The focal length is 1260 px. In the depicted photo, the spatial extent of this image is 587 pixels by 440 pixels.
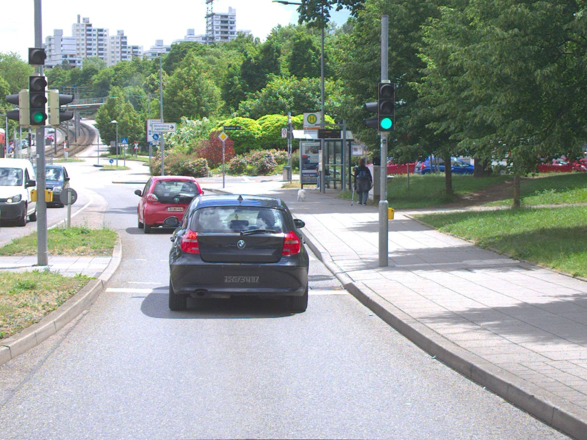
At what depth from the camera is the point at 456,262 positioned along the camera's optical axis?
865 inches

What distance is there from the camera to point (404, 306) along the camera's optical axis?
1525 cm

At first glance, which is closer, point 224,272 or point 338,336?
point 338,336

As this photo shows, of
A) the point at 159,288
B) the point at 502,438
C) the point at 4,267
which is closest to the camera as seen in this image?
the point at 502,438

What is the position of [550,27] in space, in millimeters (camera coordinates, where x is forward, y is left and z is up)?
(22558, -4606, 3418)

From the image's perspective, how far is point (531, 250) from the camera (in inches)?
870

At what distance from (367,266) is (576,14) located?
5904mm

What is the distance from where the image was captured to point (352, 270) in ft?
70.3

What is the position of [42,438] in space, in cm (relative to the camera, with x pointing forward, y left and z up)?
(797, 160, -138)

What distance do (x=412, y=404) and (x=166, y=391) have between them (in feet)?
6.36

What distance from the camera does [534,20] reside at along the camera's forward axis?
22.5 metres

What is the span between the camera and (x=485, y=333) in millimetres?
12510

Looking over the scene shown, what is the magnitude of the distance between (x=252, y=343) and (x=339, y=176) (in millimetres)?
46361

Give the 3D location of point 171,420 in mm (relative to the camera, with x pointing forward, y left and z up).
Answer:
(8560, 831, -1358)

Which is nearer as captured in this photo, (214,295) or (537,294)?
(214,295)

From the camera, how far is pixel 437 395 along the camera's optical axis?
968 cm

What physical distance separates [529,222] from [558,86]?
19.1ft

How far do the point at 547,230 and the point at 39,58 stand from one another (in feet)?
36.5

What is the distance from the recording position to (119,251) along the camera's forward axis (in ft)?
78.1

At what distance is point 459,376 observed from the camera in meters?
10.6

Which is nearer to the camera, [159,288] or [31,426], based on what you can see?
[31,426]

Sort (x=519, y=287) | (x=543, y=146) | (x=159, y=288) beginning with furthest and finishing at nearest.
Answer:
1. (x=543, y=146)
2. (x=159, y=288)
3. (x=519, y=287)

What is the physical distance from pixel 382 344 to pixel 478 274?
23.8 ft
